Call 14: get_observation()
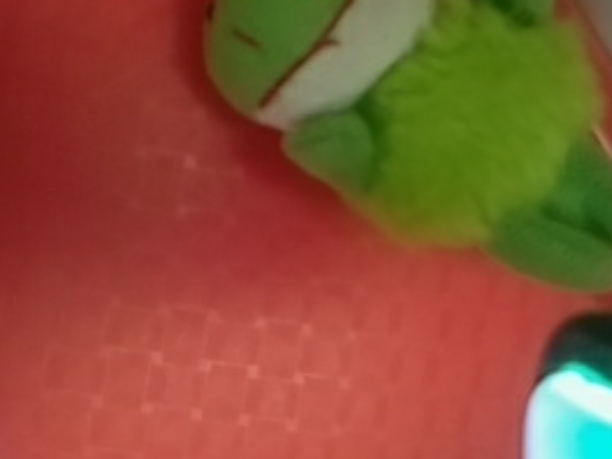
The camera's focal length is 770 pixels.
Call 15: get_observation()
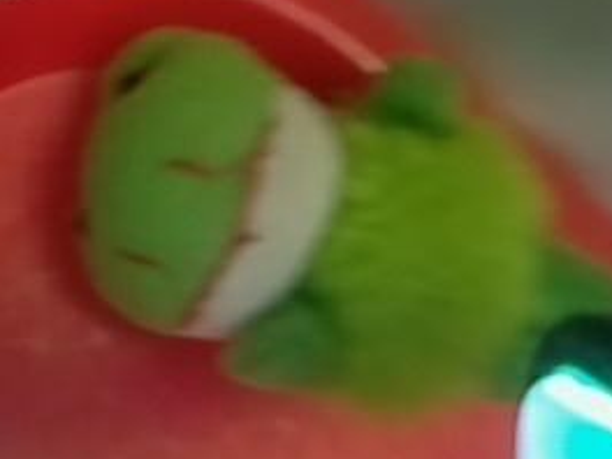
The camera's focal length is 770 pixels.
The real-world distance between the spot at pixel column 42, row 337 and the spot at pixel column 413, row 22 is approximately 6.8 centimetres.
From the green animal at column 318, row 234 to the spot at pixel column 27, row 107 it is 4.5 centimetres.
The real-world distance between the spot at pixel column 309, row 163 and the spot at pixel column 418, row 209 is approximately 1.5 centimetres.
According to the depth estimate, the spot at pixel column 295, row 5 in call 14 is 9.8 centimetres from the camera.
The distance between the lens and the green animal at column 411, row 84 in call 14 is 10.3 centimetres.
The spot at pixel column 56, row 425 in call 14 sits 12.1 centimetres from the camera.
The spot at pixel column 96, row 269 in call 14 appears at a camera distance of 12.1 centimetres.
